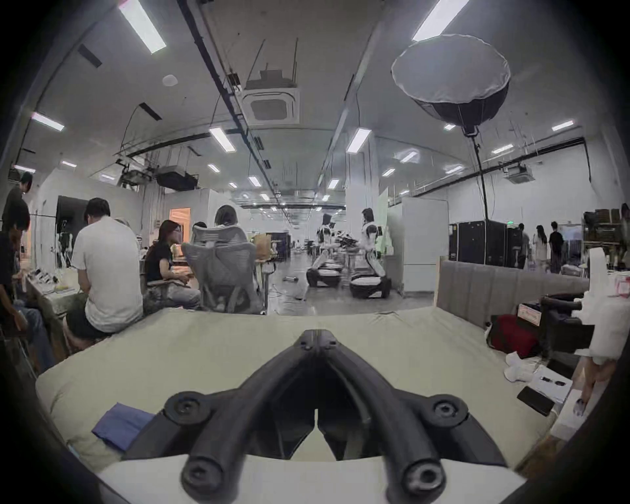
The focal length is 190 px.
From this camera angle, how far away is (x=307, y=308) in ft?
8.436

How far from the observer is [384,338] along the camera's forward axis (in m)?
0.806

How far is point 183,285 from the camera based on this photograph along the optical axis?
147.2 centimetres

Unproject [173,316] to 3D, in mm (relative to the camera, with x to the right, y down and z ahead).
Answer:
(-893, 401, 905)

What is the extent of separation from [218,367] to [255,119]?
3.696 m

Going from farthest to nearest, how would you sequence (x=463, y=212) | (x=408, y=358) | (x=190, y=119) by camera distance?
1. (x=463, y=212)
2. (x=190, y=119)
3. (x=408, y=358)

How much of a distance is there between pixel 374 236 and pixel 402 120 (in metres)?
4.716

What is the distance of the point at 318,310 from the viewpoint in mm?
2494

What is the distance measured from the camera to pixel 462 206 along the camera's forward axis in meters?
5.736

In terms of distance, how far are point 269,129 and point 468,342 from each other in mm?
7300

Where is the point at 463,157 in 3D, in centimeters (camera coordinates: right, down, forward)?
(648.9, -417.1, 581.3)

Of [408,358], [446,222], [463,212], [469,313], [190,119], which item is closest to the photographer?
[408,358]

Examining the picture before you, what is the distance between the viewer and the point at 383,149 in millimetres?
6251

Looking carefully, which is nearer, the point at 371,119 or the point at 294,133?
the point at 371,119

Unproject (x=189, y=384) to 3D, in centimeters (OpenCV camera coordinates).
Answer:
(-41.1, 43.2, 41.6)

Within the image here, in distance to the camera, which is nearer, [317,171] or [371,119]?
[371,119]

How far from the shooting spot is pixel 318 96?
3947 millimetres

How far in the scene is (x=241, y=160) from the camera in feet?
22.431

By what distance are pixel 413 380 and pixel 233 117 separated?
4530 mm

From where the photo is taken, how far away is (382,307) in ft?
8.344

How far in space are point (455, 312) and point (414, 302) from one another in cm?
184.3

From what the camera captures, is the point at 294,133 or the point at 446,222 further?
the point at 294,133

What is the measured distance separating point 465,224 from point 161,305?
5.407 meters
